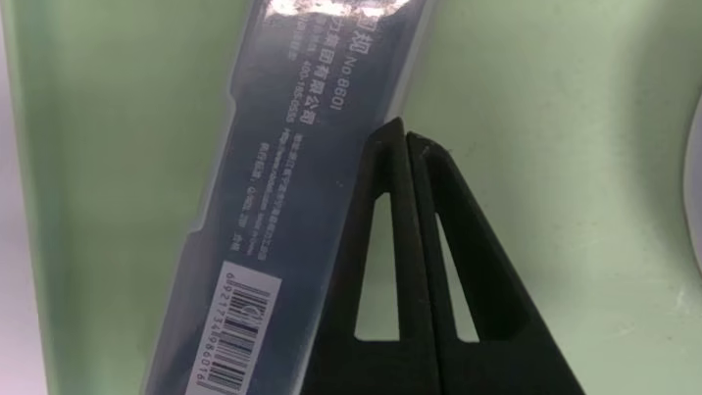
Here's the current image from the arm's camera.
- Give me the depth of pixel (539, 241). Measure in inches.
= 5.6
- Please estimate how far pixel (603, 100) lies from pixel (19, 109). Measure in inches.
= 5.3
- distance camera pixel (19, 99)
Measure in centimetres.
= 15.0
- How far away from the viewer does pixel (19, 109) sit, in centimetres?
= 15.0
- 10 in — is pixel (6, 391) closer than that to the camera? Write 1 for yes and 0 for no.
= 1
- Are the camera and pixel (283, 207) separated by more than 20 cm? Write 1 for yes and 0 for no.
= 0
